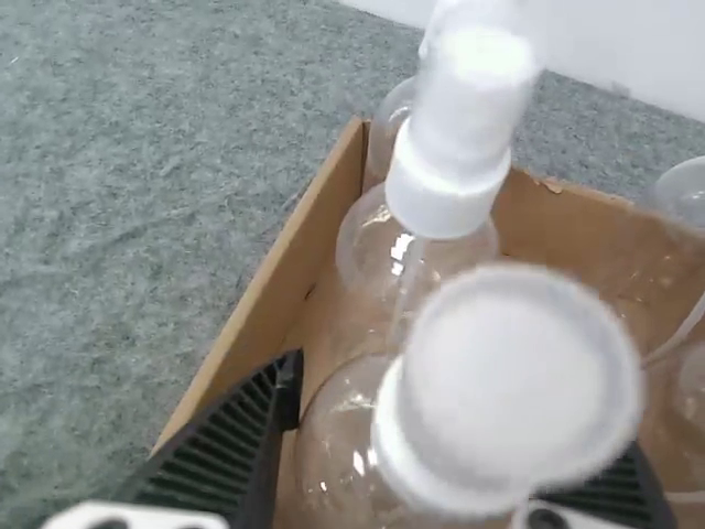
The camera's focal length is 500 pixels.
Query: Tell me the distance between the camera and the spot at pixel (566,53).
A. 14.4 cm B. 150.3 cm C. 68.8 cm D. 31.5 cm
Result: D. 31.5 cm
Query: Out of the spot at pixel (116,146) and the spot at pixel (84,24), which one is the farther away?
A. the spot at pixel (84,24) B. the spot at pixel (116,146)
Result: A. the spot at pixel (84,24)
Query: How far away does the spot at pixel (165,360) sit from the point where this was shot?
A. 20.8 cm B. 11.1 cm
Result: A. 20.8 cm
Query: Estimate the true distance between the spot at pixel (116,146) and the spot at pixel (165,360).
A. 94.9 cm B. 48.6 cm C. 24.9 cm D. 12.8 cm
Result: D. 12.8 cm
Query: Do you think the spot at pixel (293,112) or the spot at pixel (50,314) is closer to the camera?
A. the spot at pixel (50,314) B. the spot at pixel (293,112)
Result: A. the spot at pixel (50,314)
